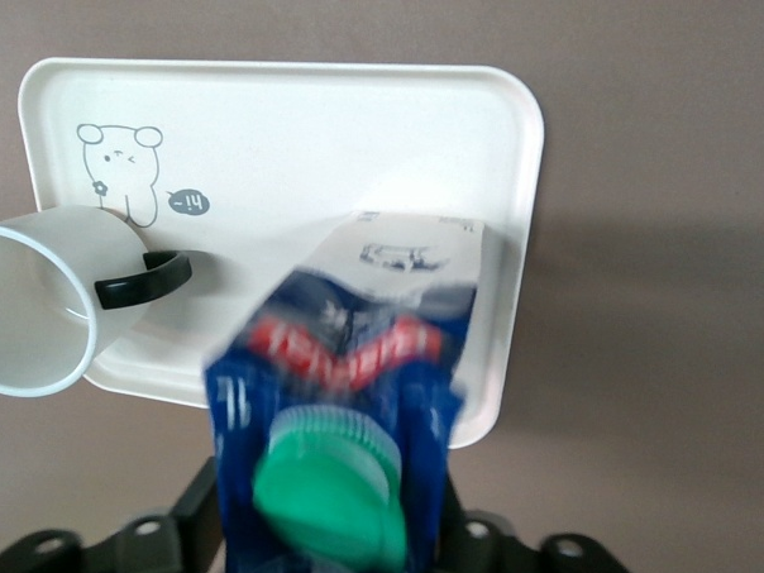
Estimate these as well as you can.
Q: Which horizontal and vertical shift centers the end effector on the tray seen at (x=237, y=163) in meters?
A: left by 0.06 meters / up by 0.13 meters
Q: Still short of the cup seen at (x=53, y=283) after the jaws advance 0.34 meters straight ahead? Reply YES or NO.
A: NO
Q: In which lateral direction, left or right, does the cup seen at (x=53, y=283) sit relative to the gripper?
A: left
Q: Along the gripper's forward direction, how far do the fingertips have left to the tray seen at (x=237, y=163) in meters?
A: 0.14 meters
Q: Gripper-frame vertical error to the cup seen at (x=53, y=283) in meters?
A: up by 0.06 meters
